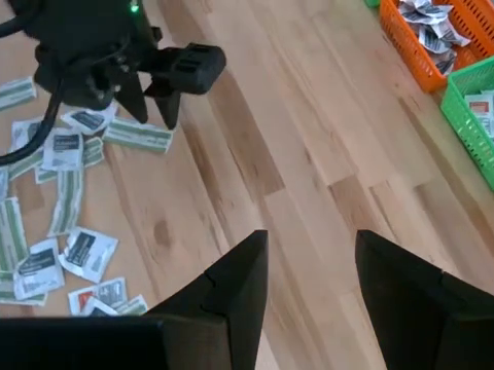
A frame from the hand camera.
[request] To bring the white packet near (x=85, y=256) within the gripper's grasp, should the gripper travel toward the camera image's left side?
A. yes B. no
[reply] A
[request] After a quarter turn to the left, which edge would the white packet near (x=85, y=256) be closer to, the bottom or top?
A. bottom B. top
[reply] A
